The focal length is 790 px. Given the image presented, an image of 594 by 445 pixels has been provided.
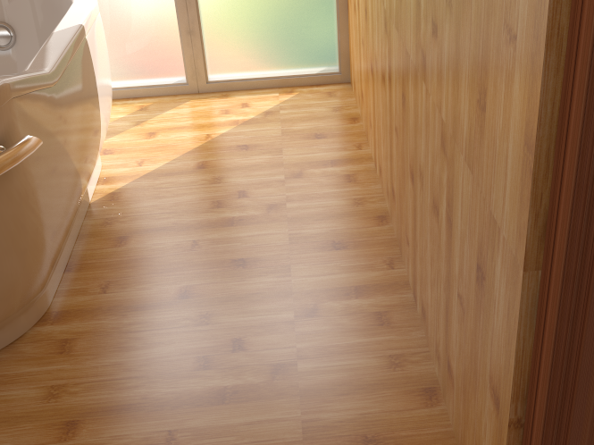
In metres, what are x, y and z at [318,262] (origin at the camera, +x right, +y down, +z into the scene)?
(0.06, 0.12, 2.36)

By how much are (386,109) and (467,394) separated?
114 cm

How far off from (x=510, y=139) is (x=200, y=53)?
8.67 ft

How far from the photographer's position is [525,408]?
1.23 m

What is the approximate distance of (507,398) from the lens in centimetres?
123

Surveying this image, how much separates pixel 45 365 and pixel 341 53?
210cm

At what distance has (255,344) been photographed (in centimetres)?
204

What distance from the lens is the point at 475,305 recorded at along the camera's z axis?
141 centimetres

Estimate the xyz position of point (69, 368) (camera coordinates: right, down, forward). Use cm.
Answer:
(-57, 37, 202)

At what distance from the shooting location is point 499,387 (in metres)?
1.28

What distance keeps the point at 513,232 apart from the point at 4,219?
1239 millimetres

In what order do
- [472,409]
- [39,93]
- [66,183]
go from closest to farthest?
[472,409] → [39,93] → [66,183]

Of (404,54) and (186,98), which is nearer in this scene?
(404,54)

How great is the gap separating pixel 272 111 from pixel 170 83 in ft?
1.79

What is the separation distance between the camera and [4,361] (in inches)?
81.1

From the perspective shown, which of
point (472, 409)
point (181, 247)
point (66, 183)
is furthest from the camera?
point (181, 247)

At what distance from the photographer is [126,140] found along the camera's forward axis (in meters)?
3.24

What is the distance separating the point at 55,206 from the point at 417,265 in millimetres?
972

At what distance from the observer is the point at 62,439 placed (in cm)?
180

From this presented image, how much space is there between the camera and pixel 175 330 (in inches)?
83.6

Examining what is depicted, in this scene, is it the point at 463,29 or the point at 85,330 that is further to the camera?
the point at 85,330

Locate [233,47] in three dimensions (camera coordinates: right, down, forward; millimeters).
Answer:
(-284, -785, 3606)

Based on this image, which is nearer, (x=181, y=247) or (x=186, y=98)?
(x=181, y=247)
